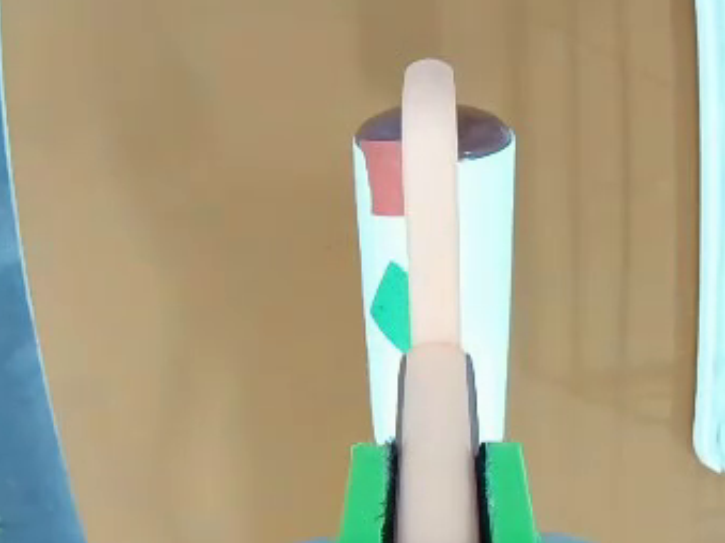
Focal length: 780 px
> please estimate depth for the spot at (60, 289)
(Unit: cm) Return JSON.
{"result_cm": 46.5}
> the depth at the spot at (315, 39)? (Unit: cm) Return JSON.
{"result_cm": 42.7}
> Is it the case that the spot at (691, 82) lies farther from the camera than the spot at (475, 264)? Return JSON.
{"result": true}
> Range to the spot at (531, 148)? (Unit: cm) Return JSON.
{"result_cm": 44.0}
> From the camera, how far is the spot at (73, 107)? (Unit: cm) Return JSON.
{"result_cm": 43.9}
> Now find how far the spot at (531, 148) is from the spot at (691, 82). (Unit: cm) Return JSON.
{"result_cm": 10.9}
